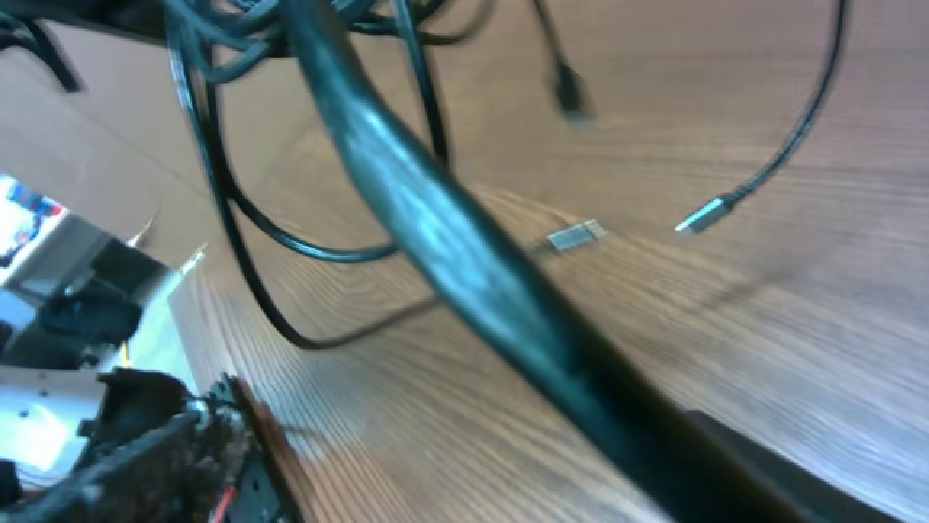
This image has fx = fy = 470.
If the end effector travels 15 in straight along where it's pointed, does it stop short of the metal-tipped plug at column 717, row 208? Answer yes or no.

no

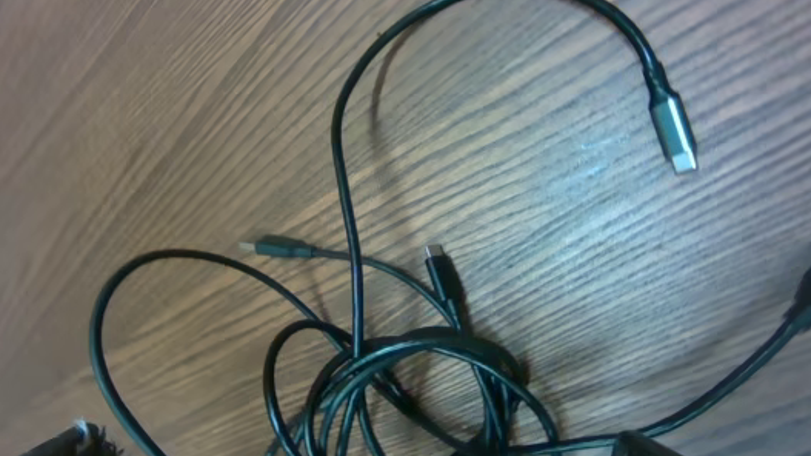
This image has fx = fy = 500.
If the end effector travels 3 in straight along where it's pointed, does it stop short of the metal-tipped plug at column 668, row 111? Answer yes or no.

yes

